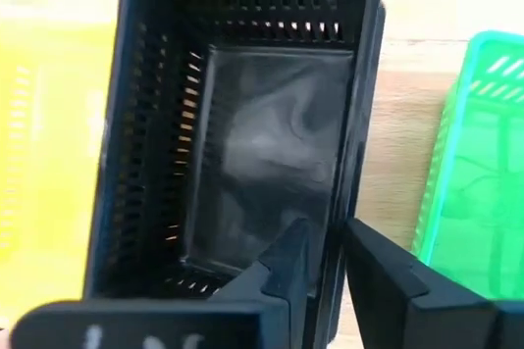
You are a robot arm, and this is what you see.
In which direction and by how much should the end effector translate sideways to align with the yellow basket seen at (49, 37)? Measure in inches.
8.1 inches to the left

To center the gripper on the black basket seen at (241, 86), go left or right?
left

How far is the fingertip position from the green basket seen at (513, 231)? Measure in inches.
6.2 inches

